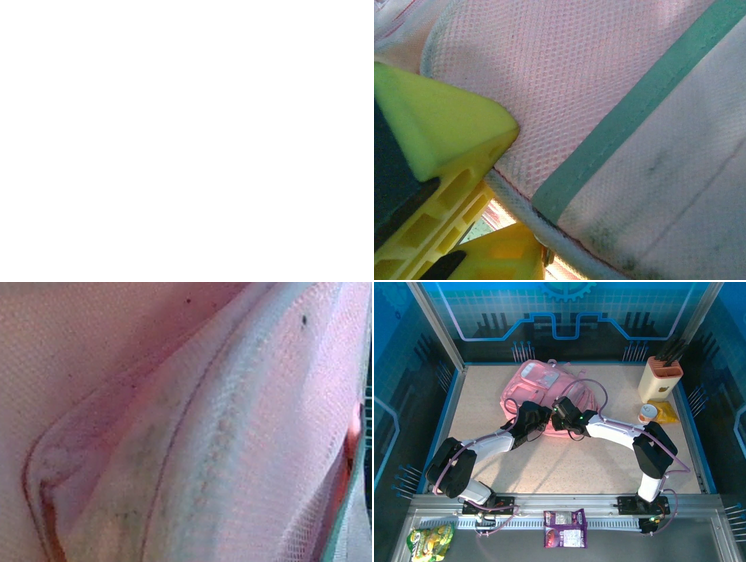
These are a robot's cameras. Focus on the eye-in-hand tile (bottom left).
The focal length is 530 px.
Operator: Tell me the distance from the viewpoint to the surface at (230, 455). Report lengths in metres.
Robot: From where the picture was taken, the surface at (230, 455) is about 0.083m away.
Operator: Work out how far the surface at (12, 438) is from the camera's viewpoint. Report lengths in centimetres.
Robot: From the lens, the surface at (12, 438) is about 7.6cm away.
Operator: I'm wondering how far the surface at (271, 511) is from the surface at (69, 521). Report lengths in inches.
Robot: Measured in 3D, the distance from the surface at (69, 521) to the surface at (271, 511) is 1.7in.
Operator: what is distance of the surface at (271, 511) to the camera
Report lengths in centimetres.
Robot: The z-distance from the camera to the surface at (271, 511) is 10.4cm.
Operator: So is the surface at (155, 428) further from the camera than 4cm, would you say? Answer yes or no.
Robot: Yes.
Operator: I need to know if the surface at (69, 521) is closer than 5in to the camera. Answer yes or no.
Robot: Yes.
